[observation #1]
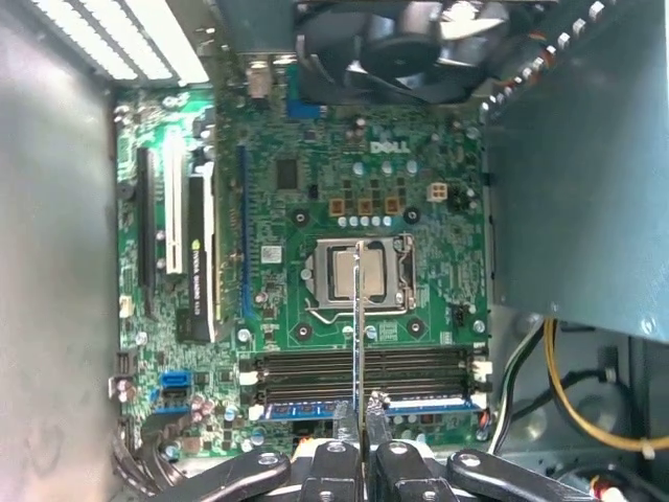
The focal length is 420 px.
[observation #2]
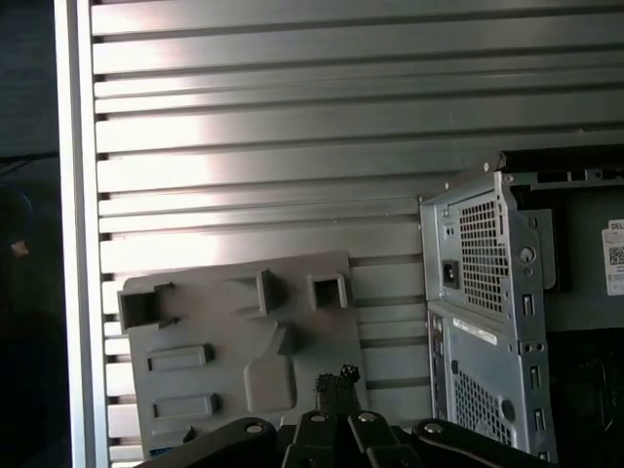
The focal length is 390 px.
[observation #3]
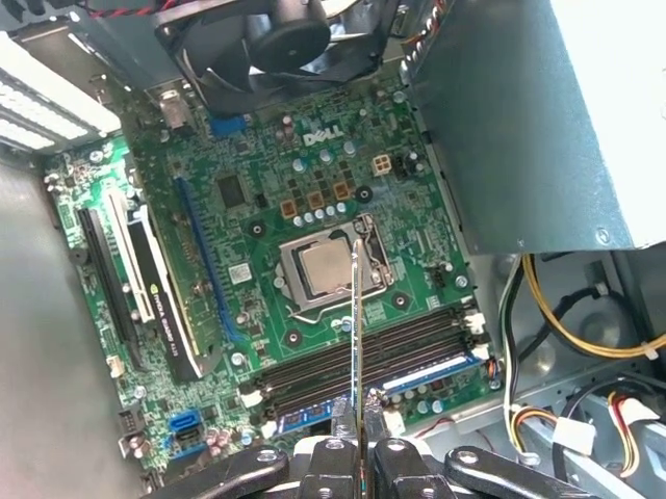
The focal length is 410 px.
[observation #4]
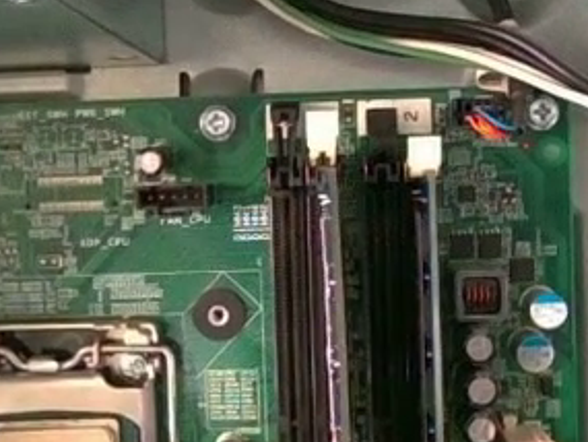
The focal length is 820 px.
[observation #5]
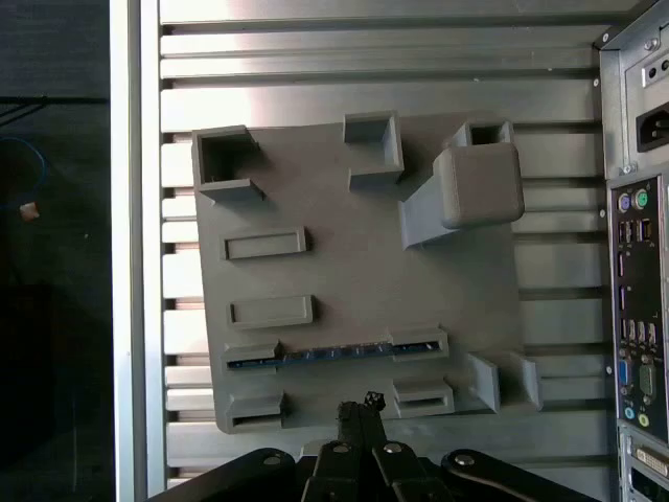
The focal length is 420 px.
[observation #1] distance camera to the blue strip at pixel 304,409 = 253 millimeters
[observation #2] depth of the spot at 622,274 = 217 millimeters
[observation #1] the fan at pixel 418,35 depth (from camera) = 167 millimeters
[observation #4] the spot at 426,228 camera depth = 164 millimeters
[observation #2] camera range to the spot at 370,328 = 372 millimeters
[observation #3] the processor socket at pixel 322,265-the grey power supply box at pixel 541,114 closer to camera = the grey power supply box
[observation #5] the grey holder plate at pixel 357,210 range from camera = 286 millimeters
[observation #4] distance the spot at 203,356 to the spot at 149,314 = 15 millimeters
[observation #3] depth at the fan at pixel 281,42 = 168 millimeters
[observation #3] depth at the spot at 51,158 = 267 millimeters
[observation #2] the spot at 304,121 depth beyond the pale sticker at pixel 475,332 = 126 millimeters
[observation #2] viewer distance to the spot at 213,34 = 383 millimeters
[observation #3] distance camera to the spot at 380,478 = 100 millimeters
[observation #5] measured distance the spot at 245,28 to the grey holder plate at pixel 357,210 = 156 millimeters
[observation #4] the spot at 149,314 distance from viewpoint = 189 millimeters
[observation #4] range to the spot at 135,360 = 188 millimeters
